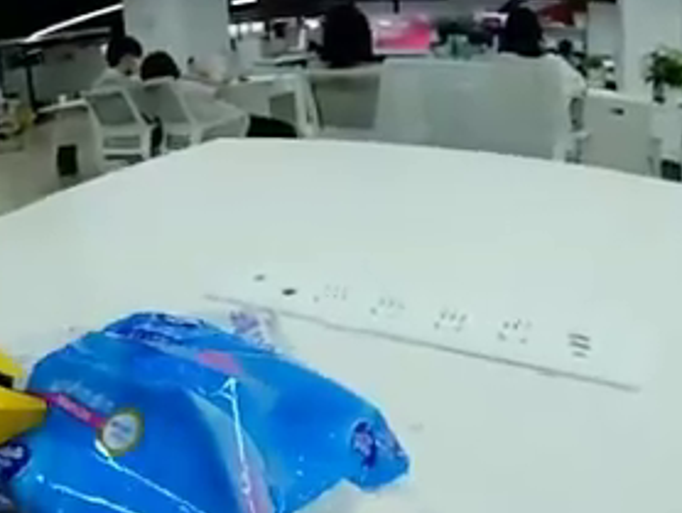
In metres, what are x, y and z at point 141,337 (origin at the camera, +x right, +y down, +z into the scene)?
(-0.068, 0.028, 0.168)

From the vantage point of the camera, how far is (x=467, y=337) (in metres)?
0.311

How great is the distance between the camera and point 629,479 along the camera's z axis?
0.196 metres

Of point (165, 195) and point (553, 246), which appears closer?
point (553, 246)

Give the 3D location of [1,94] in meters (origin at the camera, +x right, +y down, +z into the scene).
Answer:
(-3.574, -1.878, 4.586)

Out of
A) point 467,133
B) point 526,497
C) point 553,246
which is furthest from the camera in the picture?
point 467,133

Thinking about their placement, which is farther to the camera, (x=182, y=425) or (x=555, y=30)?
(x=555, y=30)

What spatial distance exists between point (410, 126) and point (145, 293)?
3.610 ft

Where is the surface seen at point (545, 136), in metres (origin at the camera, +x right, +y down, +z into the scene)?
(0.546, -0.320, 1.279)

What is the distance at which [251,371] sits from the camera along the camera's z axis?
152 millimetres

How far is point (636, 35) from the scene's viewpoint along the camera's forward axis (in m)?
4.666

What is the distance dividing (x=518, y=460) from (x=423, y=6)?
3604mm

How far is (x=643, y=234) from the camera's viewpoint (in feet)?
1.612

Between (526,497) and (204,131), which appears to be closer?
(526,497)

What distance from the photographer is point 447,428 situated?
23.6 centimetres

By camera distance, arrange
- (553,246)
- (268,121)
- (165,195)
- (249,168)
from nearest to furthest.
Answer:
(553,246) → (165,195) → (249,168) → (268,121)

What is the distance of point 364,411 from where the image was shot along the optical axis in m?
0.156

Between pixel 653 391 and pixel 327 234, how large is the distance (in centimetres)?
31.5

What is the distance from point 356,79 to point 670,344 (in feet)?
6.366

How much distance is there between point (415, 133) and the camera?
1352 mm

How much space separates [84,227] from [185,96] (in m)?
2.649

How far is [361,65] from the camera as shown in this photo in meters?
2.100

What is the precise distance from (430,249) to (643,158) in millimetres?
2712
